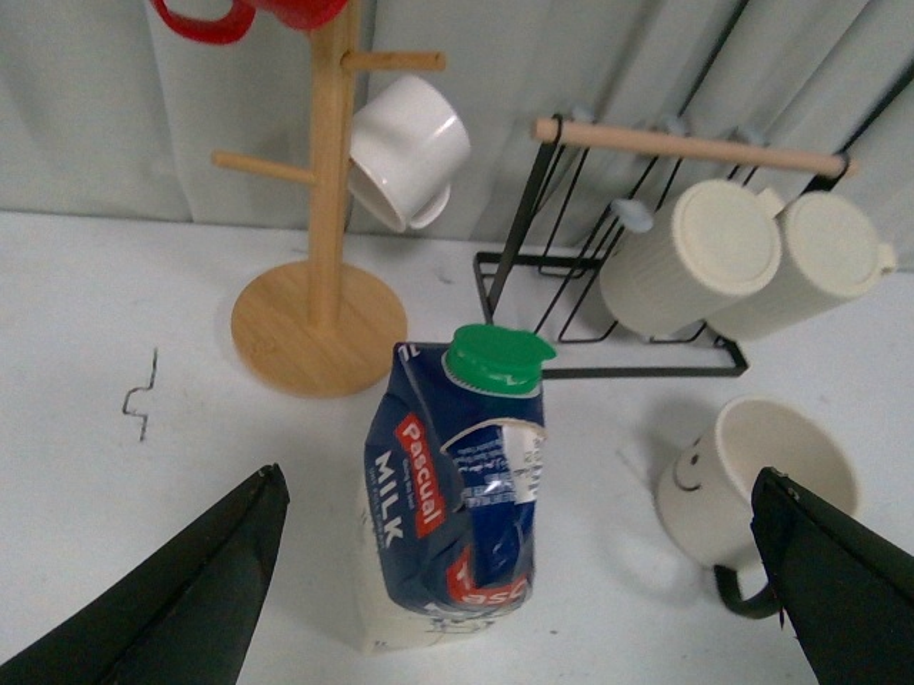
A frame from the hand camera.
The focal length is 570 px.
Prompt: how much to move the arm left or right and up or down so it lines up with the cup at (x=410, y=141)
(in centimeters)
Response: 3.5 centimeters to the left and 1.0 centimeters up, roughly.

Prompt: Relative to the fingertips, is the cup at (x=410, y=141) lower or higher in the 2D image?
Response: In the 2D image, the cup at (x=410, y=141) appears higher than the fingertips.

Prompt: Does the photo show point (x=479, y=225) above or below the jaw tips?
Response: Point (x=479, y=225) appears above the jaw tips in the photo.

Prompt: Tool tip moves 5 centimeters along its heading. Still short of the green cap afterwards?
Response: Yes

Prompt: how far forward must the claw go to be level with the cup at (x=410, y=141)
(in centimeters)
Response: 26.7 centimeters ahead.

